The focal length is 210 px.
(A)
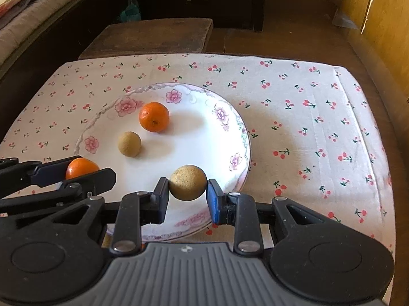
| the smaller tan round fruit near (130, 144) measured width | 2.6 centimetres |
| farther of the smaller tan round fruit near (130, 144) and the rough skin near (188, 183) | the smaller tan round fruit |
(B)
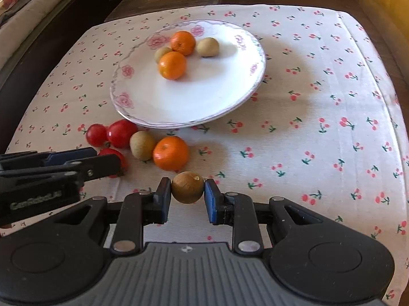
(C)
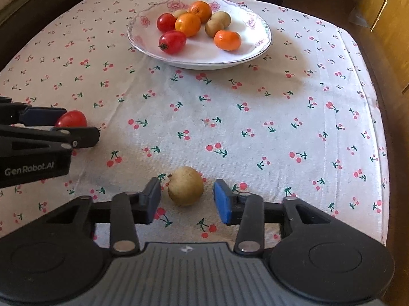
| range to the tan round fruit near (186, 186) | 13.5 centimetres |
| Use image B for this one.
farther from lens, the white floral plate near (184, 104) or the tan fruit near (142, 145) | the white floral plate |
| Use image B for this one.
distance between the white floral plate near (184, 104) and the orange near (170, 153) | 6.8 centimetres |
